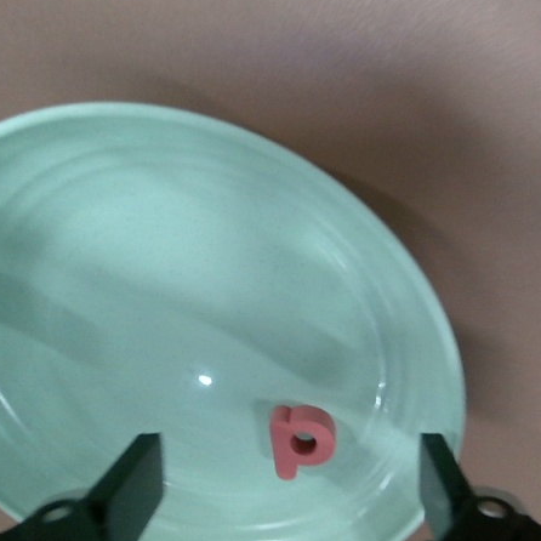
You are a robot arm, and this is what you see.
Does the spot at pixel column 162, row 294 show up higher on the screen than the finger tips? Yes.
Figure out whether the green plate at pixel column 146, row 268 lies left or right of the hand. Left.
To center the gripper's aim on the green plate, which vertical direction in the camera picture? Up.
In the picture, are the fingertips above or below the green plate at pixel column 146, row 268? Below.
